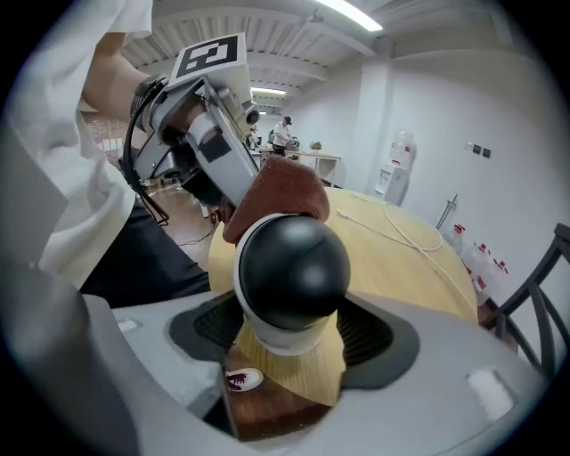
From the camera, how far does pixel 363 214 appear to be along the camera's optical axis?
1.059 feet

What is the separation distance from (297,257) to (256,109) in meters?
0.16

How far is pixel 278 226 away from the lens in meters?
0.08

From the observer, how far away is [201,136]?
0.08m

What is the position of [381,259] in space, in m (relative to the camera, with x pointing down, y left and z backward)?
(0.056, -0.146, -0.186)

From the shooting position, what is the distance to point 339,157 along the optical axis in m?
2.28

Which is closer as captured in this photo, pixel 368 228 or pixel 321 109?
pixel 368 228

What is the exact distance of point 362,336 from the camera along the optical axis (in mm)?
66

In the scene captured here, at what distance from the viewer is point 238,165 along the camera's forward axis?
0.09m

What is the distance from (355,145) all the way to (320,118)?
1383mm

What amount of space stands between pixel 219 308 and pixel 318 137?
3442 millimetres

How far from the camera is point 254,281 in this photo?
75mm

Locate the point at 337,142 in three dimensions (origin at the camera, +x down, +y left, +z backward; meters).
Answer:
(-1.560, -0.908, -2.260)

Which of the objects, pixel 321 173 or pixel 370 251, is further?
pixel 321 173

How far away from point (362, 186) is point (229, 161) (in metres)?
2.13

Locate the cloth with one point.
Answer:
(278, 193)

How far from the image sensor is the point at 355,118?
1.72m

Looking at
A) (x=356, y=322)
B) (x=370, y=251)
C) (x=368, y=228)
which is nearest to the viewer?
(x=356, y=322)
